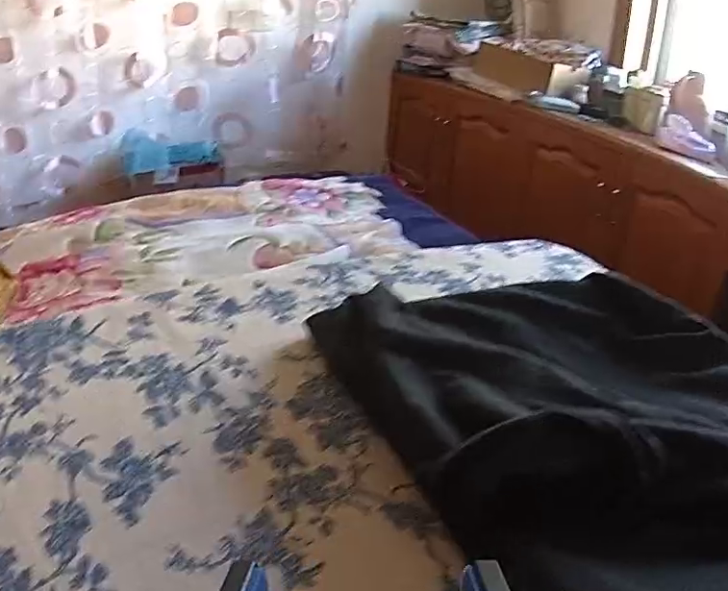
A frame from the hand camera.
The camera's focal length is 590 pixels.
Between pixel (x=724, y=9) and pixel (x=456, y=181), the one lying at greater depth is pixel (x=456, y=181).
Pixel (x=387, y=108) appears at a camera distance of 2.334 m.
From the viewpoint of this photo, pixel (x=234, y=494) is 0.243 m away.
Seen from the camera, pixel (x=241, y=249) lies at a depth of 1.143 m.
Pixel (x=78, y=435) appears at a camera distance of 0.268 m.
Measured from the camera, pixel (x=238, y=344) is 0.350 m away.
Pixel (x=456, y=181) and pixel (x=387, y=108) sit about 0.501 m from each other.
